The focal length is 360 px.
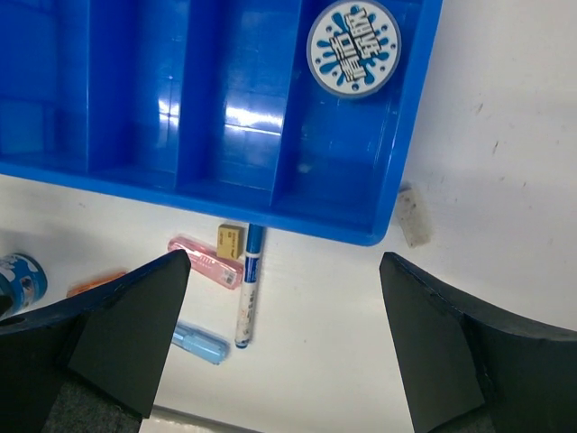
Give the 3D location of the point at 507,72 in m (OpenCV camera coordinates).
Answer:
(0.176, -0.118, 0.293)

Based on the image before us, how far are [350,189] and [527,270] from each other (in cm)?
18.3

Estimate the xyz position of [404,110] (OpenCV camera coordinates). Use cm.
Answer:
(7.2, -6.9, 23.4)

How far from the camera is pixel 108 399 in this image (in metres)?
0.089

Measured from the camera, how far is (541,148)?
303mm

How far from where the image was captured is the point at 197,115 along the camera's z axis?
0.998ft

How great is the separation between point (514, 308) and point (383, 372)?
145 millimetres

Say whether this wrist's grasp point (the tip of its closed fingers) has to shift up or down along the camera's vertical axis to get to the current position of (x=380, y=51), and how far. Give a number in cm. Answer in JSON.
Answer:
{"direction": "up", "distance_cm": 12.8}

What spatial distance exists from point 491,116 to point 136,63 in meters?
0.325

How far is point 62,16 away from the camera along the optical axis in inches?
12.98

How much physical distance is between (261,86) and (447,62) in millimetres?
162

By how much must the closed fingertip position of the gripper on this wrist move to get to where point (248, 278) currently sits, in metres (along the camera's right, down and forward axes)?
(-0.043, 0.046, 0.207)

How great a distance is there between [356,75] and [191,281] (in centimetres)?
26.8

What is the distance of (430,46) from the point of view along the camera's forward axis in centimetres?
22.4

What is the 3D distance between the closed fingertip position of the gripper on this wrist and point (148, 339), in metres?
0.059

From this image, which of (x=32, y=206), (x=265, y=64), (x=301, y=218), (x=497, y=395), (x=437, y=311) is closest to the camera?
(x=497, y=395)

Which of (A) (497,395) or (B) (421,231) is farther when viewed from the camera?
(B) (421,231)

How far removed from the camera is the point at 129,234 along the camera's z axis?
1.241 feet

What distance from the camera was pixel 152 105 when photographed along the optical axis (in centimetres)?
33.7

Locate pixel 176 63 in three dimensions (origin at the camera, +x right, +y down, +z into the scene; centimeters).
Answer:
(-11.1, -13.9, 32.4)

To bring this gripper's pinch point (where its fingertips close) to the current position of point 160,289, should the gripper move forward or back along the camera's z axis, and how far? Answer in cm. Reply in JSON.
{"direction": "back", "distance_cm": 2.8}

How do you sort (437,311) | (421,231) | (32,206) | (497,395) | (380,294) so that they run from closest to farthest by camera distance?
(497,395), (437,311), (421,231), (380,294), (32,206)

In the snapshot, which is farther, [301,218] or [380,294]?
[380,294]

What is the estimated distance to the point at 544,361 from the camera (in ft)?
0.164

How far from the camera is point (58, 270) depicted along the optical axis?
403 mm

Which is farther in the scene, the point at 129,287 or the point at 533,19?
the point at 533,19

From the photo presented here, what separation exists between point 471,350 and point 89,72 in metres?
0.325
